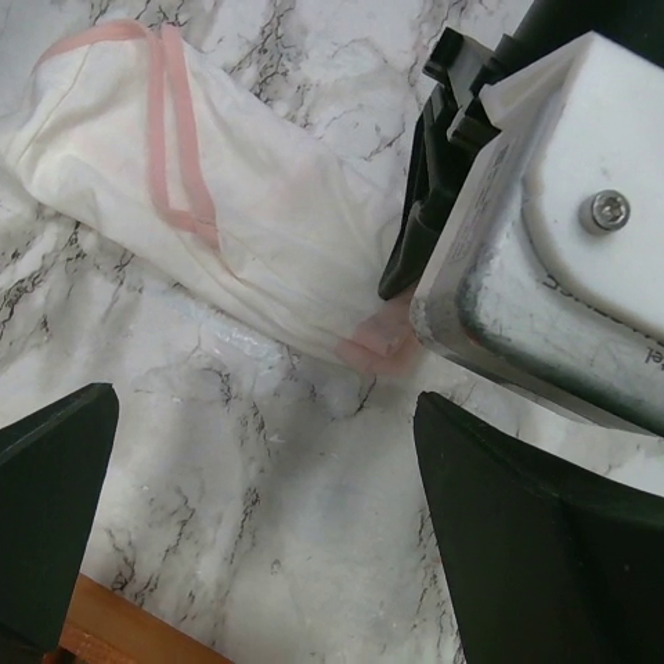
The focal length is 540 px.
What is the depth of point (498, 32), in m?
0.29
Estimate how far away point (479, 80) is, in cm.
13.0
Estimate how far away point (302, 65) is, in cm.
27.5
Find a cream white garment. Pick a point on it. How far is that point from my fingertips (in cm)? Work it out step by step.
Where the fingertips would meet: at (259, 407), depth ≈ 14.9 cm
Cream white garment: at (133, 137), depth ≈ 24.9 cm
Ahead = object depth - fingertip depth = 24.9 - 14.9 = 10.0 cm
Right of the fingertips ≈ -6.3 cm
Down from the fingertips ≈ -11.1 cm
Straight-line distance = √(ahead² + right² + down²) = √(10.0² + (-6.3)² + (-11.1)²) = 16.2 cm
